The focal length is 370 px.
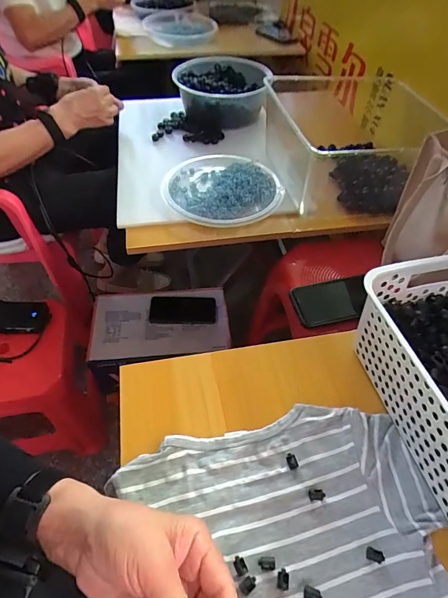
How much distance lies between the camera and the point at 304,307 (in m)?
0.601

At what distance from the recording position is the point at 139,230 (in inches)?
26.69

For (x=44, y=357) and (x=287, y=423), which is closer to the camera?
(x=287, y=423)

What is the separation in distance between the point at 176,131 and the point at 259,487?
0.801 metres

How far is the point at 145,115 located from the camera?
0.907m

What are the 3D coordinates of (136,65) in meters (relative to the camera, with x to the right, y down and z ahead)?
(-0.286, -0.766, 1.221)

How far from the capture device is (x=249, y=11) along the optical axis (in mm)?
1383

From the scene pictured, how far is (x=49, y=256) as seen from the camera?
0.894 meters

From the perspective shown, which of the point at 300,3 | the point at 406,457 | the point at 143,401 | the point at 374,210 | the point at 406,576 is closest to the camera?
the point at 406,576

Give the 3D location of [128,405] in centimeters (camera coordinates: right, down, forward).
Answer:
(-11.9, 13.3, 46.4)

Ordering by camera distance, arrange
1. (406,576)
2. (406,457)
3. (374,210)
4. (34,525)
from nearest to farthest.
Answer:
(34,525) → (406,576) → (406,457) → (374,210)

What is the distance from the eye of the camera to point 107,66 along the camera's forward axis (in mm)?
1529

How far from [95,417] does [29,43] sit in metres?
1.189

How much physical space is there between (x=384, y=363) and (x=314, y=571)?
204 millimetres

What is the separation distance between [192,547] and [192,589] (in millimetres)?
32

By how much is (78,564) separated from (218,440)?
0.164 metres

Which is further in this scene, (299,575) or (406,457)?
(406,457)

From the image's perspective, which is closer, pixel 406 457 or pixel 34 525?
pixel 34 525

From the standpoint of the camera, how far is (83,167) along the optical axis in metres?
0.865

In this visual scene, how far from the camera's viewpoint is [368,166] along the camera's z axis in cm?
78.5

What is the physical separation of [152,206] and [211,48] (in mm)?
836

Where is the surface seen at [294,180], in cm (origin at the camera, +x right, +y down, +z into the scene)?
(14.7, -24.9, 78.1)

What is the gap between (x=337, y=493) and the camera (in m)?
0.361
